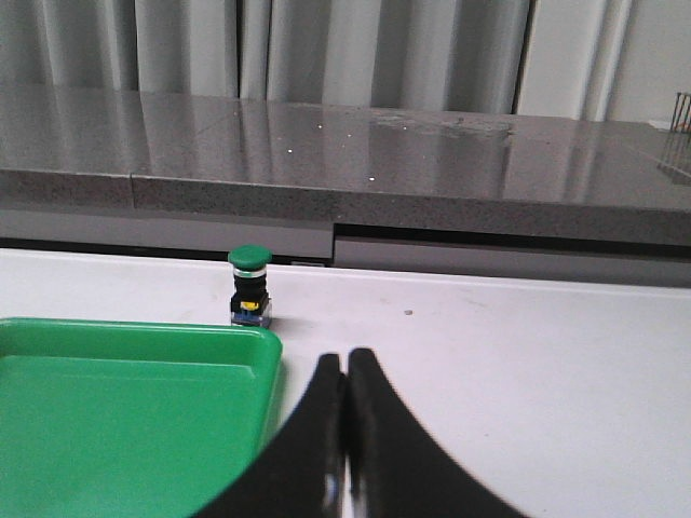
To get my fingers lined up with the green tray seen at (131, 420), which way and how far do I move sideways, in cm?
left by 15.7
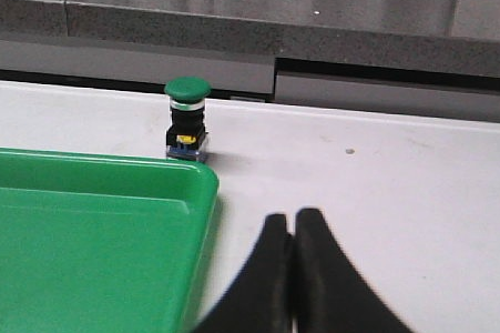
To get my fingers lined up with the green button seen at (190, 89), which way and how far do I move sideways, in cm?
left by 8.7
